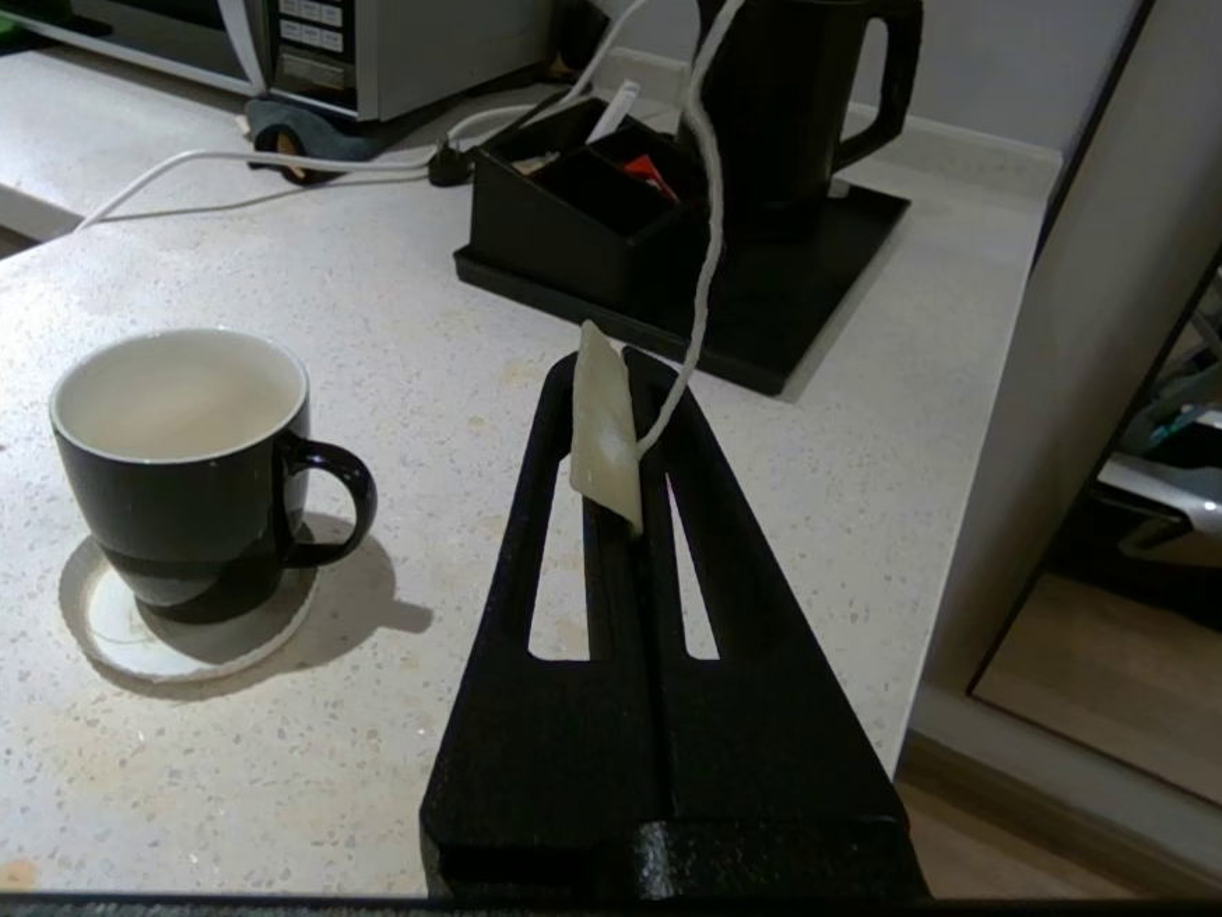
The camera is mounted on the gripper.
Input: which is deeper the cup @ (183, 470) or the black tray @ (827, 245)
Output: black tray
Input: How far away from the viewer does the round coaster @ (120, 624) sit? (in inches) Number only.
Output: 14.7
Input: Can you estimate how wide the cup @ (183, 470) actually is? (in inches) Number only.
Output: 3.6
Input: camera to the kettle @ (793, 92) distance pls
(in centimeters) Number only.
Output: 66.6
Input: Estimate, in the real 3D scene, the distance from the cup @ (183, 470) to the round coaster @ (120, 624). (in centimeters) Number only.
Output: 10.1
